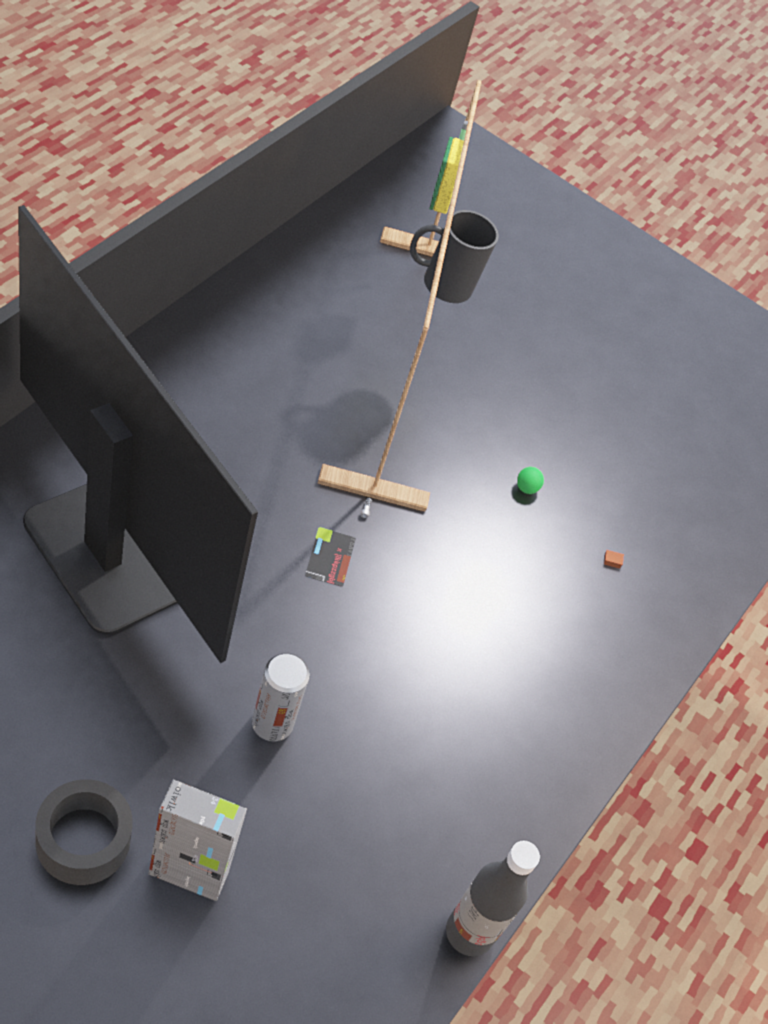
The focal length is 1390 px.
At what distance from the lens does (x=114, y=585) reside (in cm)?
179.6

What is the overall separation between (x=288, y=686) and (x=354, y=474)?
450mm

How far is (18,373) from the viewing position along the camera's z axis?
1873 mm

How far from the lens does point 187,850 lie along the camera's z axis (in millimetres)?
1506

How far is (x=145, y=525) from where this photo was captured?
5.552ft

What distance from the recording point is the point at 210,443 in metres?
1.977

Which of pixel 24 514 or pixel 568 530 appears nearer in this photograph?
pixel 24 514

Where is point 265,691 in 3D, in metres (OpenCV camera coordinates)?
(-0.140, 0.212, 1.639)

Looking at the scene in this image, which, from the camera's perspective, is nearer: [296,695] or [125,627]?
[296,695]

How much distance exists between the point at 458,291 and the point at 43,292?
58.2 cm

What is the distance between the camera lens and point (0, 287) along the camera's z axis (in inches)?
131.13

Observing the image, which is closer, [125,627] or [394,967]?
[394,967]

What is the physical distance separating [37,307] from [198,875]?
708mm

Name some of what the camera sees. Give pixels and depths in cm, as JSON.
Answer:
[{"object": "ball", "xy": [530, 480], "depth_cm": 201.0}, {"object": "bottle", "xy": [492, 901], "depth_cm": 149.6}]

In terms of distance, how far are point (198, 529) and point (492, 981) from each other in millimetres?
1384

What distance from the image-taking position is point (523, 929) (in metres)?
2.642

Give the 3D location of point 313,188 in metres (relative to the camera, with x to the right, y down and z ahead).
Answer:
(-0.116, -0.534, 2.288)

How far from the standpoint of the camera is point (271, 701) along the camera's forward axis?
1.642 meters
